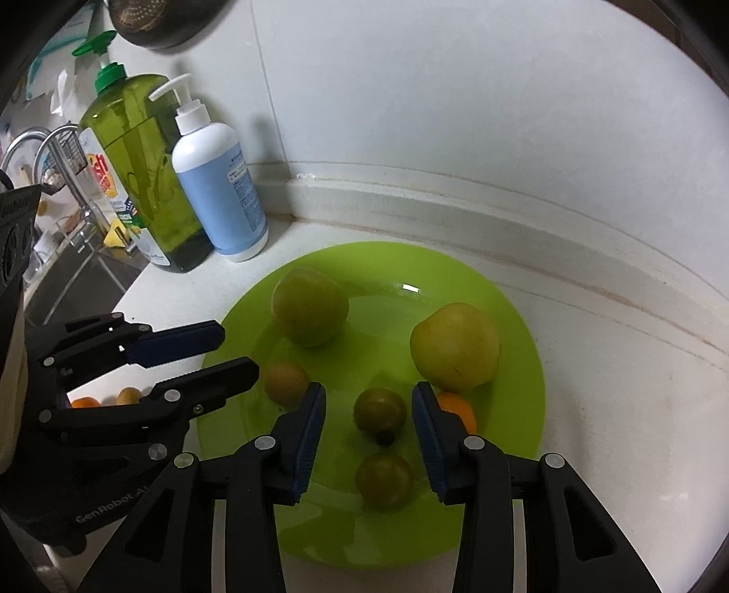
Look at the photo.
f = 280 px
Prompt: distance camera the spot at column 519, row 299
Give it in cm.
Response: 20.5cm

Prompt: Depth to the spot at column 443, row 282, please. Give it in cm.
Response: 19.8cm

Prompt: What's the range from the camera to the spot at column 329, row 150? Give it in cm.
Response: 22.4cm

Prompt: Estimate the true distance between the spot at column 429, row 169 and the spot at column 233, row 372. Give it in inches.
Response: 8.1in

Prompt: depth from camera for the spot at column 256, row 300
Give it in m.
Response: 0.201m

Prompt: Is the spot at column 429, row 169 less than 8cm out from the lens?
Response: no

